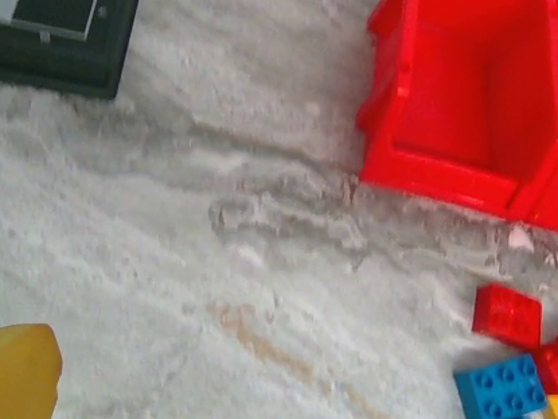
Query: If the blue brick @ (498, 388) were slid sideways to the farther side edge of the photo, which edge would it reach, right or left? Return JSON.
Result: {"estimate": "left"}
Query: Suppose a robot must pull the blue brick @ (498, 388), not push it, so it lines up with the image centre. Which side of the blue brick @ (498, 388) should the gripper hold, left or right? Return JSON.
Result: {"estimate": "left"}
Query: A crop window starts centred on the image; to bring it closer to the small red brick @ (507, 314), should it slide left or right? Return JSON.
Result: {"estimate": "right"}
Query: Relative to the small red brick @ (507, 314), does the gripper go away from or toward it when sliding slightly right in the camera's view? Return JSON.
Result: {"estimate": "toward"}
